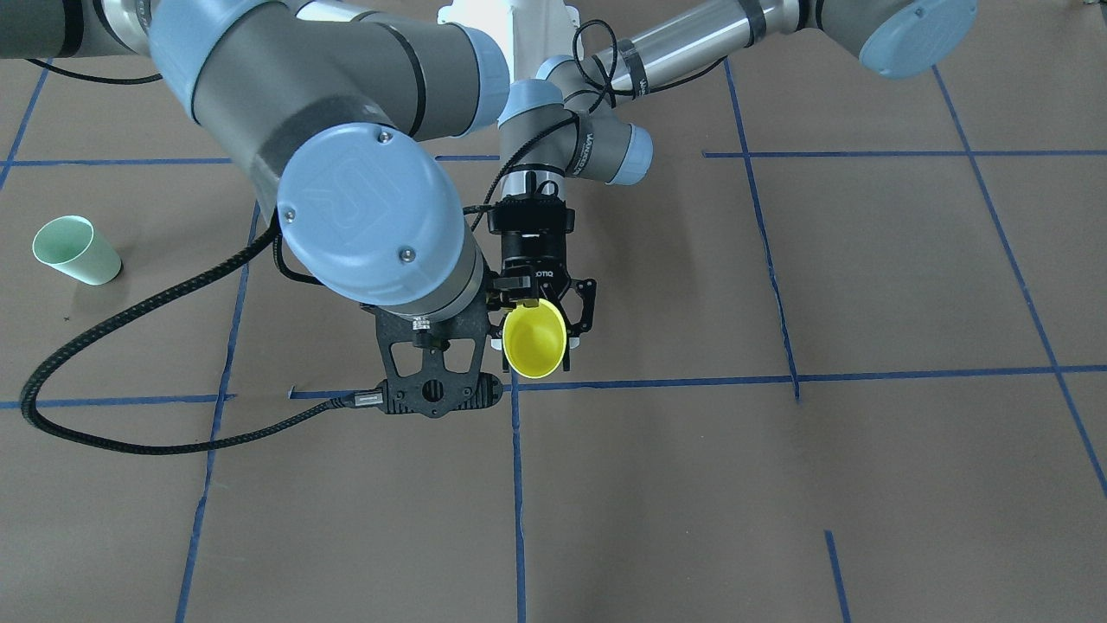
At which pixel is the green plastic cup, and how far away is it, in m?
(73, 244), 0.842 m
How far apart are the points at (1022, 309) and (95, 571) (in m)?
1.333
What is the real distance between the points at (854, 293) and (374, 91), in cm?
81.8
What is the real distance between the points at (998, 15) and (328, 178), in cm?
146.7
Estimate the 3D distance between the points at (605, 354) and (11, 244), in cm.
89.5
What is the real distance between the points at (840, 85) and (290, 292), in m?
1.015
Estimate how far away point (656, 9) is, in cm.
115.0
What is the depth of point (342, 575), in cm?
72.8
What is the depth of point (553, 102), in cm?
67.9
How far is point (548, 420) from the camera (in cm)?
81.6
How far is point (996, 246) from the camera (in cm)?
96.8
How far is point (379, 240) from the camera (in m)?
0.252
